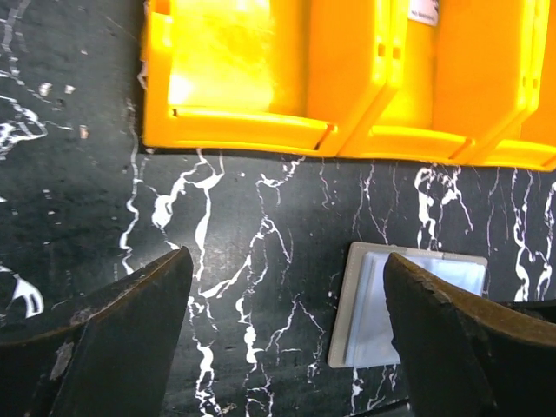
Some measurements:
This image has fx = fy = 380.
Relative to the camera, the spot at (368, 300) sits at a depth of 30.2 cm.
The camera is separated from the spot at (128, 347) by 9.5 cm.
The spot at (128, 347) and the spot at (29, 237) sit about 15.7 cm from each other.
When the spot at (39, 175) and the spot at (520, 212) are compared by camera distance, the farther is the spot at (520, 212).
Along the camera's viewing axis, the spot at (29, 237) is 21.3 cm out.
The image puts the spot at (218, 94) at a depth of 24.4 cm.
